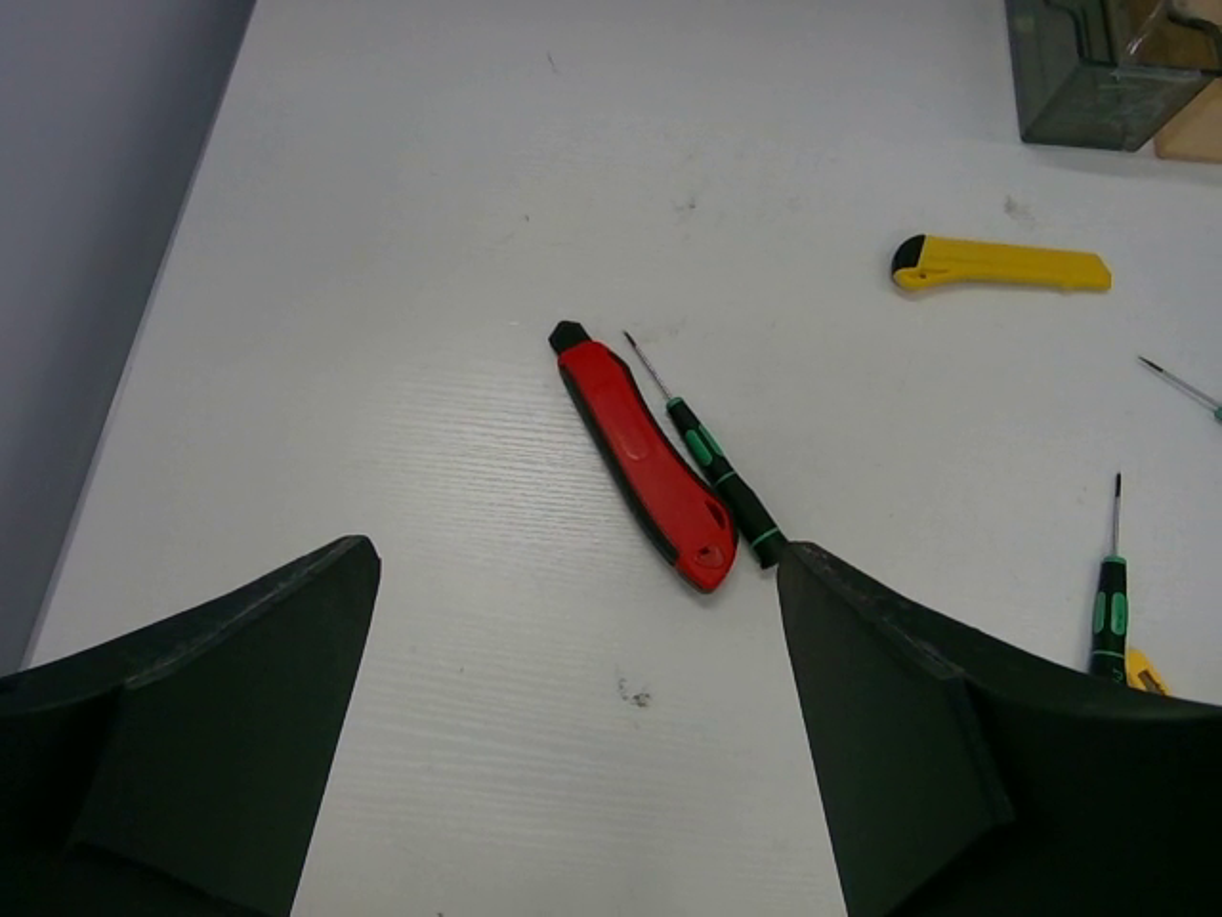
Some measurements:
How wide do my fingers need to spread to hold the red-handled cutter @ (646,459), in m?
0.030

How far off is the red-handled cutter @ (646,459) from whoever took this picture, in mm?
352

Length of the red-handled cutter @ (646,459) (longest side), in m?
0.152

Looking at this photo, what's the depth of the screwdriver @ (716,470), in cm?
35.9

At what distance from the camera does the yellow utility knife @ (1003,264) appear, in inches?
16.0

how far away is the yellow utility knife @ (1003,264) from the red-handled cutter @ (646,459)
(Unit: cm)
23.4

